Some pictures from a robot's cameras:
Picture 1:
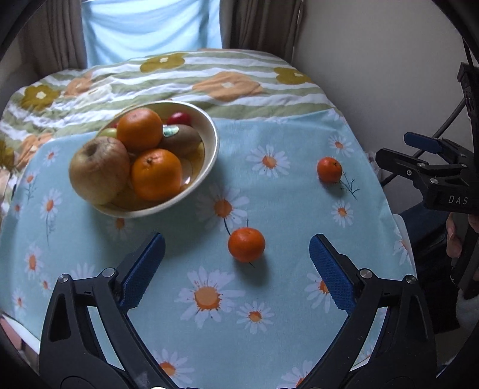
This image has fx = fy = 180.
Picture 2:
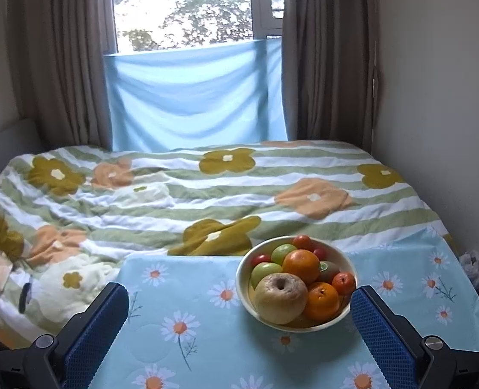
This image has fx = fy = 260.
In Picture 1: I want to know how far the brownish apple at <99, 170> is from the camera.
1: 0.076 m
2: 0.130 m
2
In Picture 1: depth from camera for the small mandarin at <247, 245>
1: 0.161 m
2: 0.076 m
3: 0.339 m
1
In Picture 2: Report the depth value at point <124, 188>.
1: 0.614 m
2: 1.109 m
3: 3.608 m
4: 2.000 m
2
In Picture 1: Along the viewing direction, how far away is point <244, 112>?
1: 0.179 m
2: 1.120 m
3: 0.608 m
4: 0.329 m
3
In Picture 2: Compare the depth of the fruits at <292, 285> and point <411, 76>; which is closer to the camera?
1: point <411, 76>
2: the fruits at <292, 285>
2
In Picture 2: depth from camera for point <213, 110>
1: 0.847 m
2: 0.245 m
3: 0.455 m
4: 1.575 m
4
